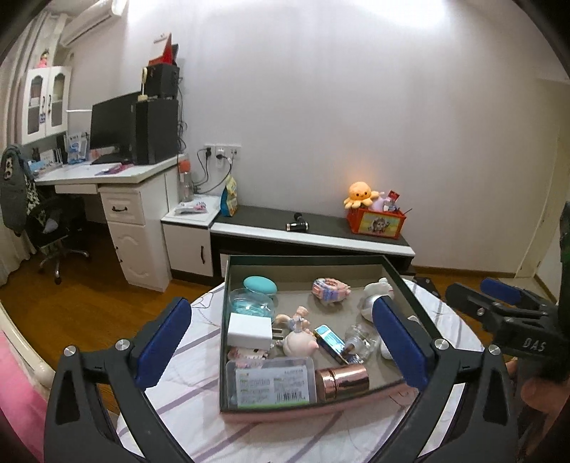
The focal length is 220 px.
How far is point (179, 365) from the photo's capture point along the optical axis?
0.688 ft

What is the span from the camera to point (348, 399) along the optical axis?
0.152 m

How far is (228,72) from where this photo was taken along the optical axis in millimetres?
1018

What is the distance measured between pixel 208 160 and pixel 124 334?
1136 mm

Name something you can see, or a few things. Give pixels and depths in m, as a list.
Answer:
- shallow dark box [306, 259]: 0.348 m
- blue lighter [333, 343]: 0.248 m
- white charger [249, 331]: 0.218 m
- low black-and-white TV cabinet [314, 235]: 1.152 m
- copper cylinder [343, 383]: 0.174 m
- orange toy box [378, 221]: 1.183 m

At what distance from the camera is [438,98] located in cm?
96.0

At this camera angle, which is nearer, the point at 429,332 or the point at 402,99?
the point at 429,332

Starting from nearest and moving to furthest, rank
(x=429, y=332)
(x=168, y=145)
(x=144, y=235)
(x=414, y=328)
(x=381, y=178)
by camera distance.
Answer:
(x=414, y=328)
(x=429, y=332)
(x=144, y=235)
(x=168, y=145)
(x=381, y=178)

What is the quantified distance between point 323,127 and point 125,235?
49.64 inches

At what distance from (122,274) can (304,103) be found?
1612mm

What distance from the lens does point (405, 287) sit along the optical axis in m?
0.302

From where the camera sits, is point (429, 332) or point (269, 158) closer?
point (429, 332)

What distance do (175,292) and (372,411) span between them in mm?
1267

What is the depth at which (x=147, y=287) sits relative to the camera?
116.2 centimetres

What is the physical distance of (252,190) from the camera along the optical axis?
4.503ft

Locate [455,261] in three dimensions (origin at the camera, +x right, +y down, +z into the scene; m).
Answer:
(1.621, 0.252, 1.529)

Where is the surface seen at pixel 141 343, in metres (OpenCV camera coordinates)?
(-0.053, 0.042, 0.064)

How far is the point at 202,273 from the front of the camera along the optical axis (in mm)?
1251
